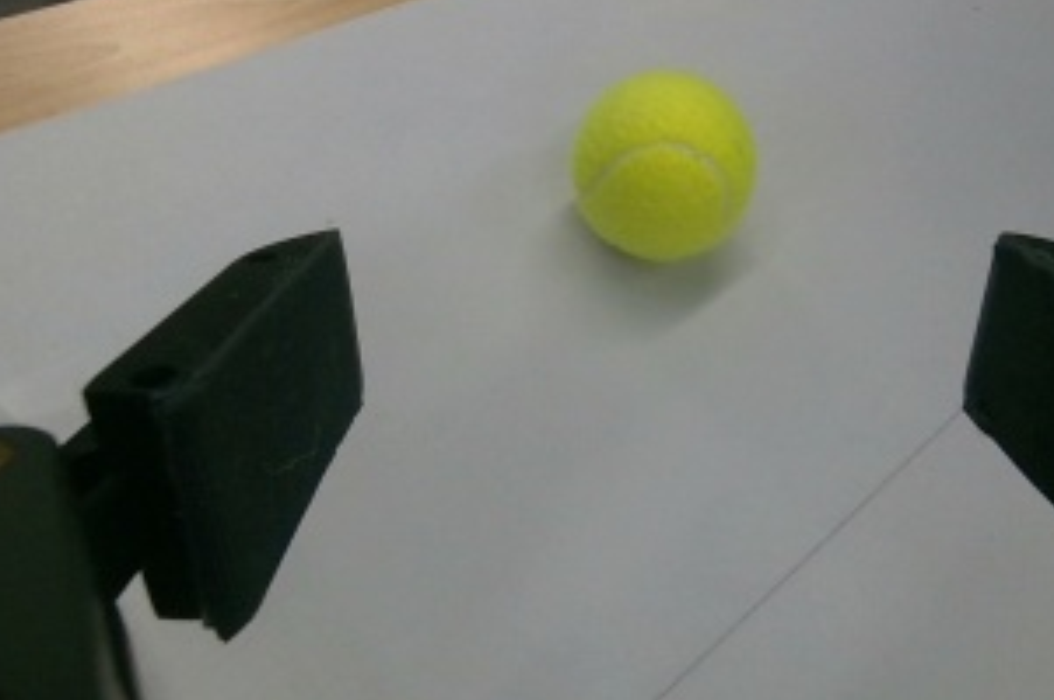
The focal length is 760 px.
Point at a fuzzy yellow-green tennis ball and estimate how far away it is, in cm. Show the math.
Location: (663, 145)
Opposite edges: (665, 71), (665, 260)
Span in the image = 260 - 71 = 189 px
True span ≈ 6.3 cm
Depth = focal length × true span / span in the image = 760 × 6.3 / 189 = 25.3 cm
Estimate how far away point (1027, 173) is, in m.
0.360
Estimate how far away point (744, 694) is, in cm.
21.1
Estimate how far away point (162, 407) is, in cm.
6.4
